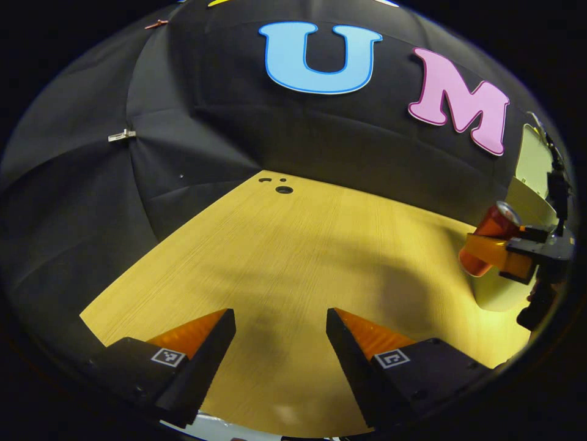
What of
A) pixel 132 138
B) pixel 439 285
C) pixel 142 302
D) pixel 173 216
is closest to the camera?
pixel 142 302

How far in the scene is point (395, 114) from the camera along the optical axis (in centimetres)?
41.6

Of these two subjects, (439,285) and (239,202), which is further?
(239,202)

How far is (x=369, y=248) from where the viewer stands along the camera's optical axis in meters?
0.42

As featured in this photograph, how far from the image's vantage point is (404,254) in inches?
15.93

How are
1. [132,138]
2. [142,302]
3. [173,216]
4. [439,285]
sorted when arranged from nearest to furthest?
[142,302]
[439,285]
[132,138]
[173,216]

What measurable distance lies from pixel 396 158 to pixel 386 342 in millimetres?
584

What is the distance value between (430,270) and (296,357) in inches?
13.91

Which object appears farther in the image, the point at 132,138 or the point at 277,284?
the point at 132,138

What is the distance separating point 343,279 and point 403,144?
1.504ft

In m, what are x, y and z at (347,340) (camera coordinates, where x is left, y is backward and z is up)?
(-0.033, -0.096, -0.081)

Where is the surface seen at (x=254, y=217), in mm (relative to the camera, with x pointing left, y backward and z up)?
(96, -488, 10)

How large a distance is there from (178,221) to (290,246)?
0.54 m

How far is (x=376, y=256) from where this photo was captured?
395 mm

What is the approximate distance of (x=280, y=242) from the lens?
0.41 m

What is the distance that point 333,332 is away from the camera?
127 mm

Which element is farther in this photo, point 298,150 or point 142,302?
point 298,150

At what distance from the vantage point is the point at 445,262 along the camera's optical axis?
37.9cm

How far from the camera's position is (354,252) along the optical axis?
0.40 meters

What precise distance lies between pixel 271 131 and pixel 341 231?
0.42 m

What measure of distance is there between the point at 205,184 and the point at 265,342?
67.2 cm

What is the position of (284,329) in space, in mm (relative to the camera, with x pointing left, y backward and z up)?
(11, -236, -171)

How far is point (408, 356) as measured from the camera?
2.36 inches
